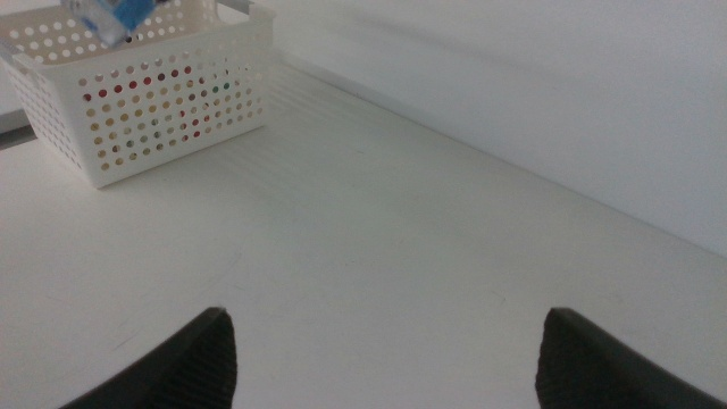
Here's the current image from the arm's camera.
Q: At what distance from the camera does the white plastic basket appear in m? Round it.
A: 0.56
